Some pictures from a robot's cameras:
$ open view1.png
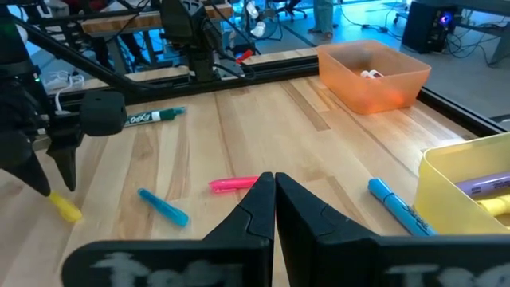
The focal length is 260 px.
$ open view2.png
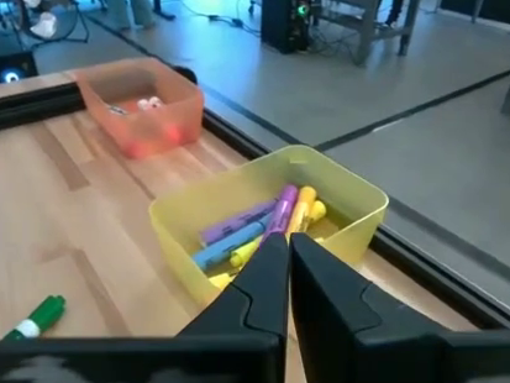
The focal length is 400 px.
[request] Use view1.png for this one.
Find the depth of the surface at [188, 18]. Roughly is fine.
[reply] Roughly 44 centimetres.
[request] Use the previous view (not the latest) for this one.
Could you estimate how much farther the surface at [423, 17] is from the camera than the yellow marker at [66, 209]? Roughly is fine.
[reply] The surface at [423, 17] is farther by 246 centimetres.
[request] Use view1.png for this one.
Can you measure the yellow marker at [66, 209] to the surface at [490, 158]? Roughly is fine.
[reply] That's roughly 47 centimetres.
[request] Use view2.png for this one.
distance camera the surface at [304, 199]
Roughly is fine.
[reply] It's about 40 centimetres away.
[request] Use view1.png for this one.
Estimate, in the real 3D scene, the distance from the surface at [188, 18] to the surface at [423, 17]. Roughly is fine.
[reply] About 321 centimetres apart.
